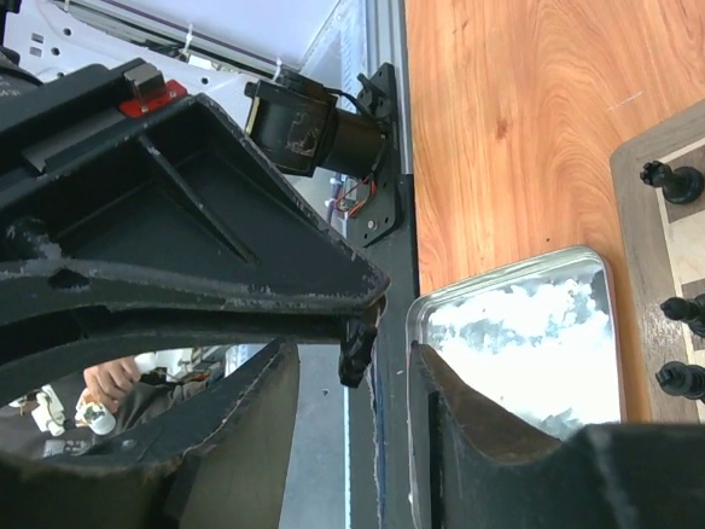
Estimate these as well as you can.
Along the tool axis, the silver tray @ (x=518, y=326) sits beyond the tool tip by 118 mm.
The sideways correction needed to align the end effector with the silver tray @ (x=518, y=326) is 102 mm to the right.
